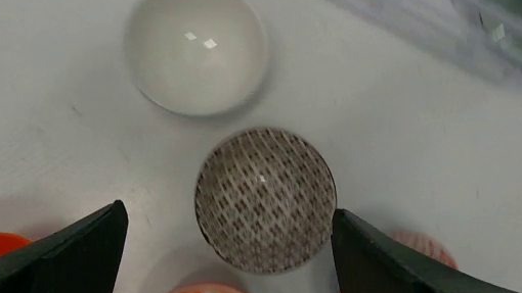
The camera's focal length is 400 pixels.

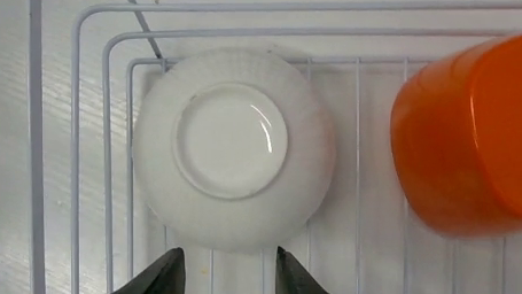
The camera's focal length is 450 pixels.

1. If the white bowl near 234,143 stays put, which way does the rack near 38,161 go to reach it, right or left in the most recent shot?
right
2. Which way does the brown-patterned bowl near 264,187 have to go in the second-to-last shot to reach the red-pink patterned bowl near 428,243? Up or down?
down
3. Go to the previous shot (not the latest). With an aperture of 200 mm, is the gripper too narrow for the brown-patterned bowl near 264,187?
no
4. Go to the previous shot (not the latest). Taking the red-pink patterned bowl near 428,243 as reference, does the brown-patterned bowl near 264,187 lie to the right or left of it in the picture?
left
